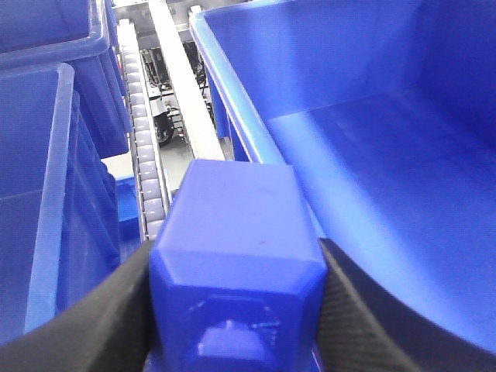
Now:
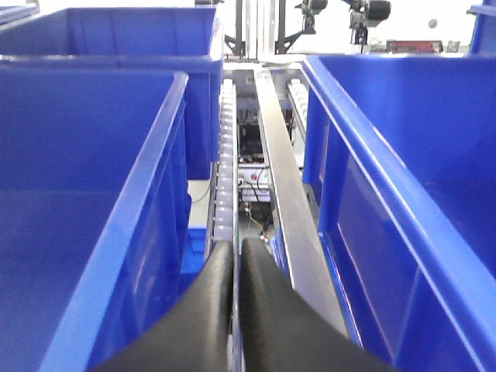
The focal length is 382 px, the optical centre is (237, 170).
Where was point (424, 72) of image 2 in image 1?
[308, 10]
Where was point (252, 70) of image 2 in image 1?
[147, 3]
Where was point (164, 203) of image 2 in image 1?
[86, 214]
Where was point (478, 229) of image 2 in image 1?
[373, 147]
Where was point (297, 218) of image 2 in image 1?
hidden
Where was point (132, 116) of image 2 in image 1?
[26, 118]
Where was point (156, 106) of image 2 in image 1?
[50, 103]
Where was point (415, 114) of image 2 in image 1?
[308, 51]
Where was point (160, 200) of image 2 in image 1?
[81, 215]
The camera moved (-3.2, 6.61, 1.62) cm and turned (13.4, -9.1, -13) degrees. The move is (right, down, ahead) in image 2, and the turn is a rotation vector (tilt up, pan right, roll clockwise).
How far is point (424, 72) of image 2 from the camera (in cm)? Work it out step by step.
In image 1: (308, 10)
Lens distortion: small
Without the rotation = (308, 10) rotated by (-13.4, 9.1, 13) degrees = (391, 128)
Shift in y = 128 - 72 = 56 px
Pixels from centre = 128 - 170 = -42 px
Depth = (focal length · move down - pixels from centre · move ahead) / shift = (382 · 6.61 - (-42) · 1.62) / 56 = (2525.02 - (-68.04)) / 56 = 2593.06 / 56 = 46.3 cm
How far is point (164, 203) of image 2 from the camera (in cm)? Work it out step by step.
In image 1: (86, 214)
Lens distortion: small
Without the rotation = (86, 214) rotated by (-13.4, 9.1, 13) degrees = (131, 274)
Shift in y = 274 - 203 = 71 px
Pixels from centre = 274 - 170 = 104 px
Depth = (focal length · move down - pixels from centre · move ahead) / shift = (382 · 6.61 - 104 · 1.62) / 71 = (2525.02 - 168.48) / 71 = 2356.54 / 71 = 33.2 cm
